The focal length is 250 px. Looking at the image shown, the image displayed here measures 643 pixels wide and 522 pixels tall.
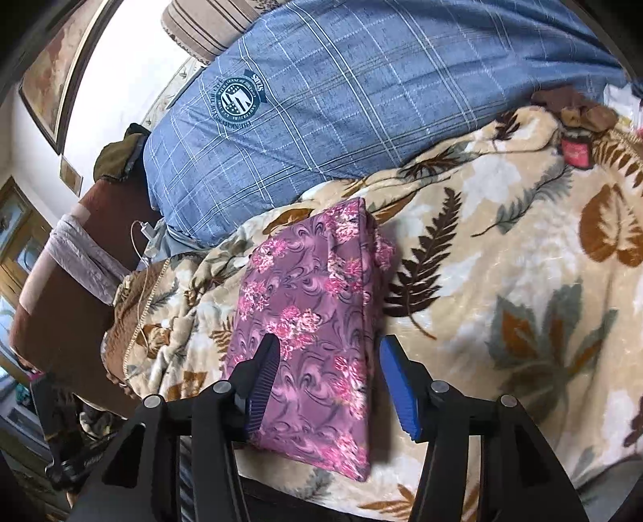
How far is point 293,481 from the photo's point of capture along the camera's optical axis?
8.62 inches

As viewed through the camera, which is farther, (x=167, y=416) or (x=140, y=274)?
(x=140, y=274)

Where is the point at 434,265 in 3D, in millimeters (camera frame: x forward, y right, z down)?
(256, 120, -10)

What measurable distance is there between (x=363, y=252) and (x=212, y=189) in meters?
0.50

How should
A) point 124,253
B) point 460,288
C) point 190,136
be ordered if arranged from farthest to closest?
point 124,253 → point 190,136 → point 460,288

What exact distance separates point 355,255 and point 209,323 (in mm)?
341

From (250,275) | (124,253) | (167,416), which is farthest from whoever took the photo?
(124,253)

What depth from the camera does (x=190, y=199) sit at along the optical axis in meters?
0.60

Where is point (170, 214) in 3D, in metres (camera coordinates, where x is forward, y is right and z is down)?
(0.630, -0.476, -0.184)

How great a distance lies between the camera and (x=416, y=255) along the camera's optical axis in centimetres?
27.8

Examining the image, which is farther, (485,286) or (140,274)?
(140,274)

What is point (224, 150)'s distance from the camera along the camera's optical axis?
1.627ft

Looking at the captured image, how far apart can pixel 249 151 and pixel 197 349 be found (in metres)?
0.43

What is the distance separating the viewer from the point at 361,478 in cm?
16.1

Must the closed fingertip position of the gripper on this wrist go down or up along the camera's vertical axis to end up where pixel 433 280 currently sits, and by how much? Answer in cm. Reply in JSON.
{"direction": "up", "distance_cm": 3.0}

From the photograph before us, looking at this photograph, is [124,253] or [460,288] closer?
[460,288]

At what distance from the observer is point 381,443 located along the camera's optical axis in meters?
0.19

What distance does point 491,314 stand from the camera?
0.19 m

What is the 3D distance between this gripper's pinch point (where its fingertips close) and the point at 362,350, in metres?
0.08

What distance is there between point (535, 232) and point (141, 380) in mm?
759

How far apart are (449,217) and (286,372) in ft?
0.87

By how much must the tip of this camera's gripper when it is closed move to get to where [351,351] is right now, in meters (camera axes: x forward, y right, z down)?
(0.075, 0.020, 0.029)

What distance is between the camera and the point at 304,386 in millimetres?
209

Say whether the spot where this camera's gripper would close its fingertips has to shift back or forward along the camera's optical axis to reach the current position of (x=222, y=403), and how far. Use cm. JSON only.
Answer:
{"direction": "back", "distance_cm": 6.0}

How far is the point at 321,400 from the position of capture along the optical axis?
198 mm

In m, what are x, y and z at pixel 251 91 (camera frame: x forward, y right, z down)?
(0.396, -0.158, -0.384)

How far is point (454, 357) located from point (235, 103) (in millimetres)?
597
